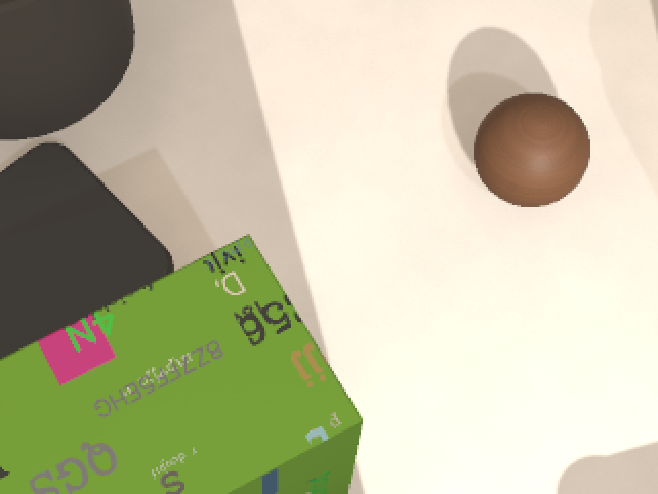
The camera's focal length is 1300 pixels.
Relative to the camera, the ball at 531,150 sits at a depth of 443 mm.
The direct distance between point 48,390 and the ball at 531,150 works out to 187 mm.
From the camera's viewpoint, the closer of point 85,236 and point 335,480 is point 335,480.
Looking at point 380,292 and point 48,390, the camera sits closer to point 48,390.
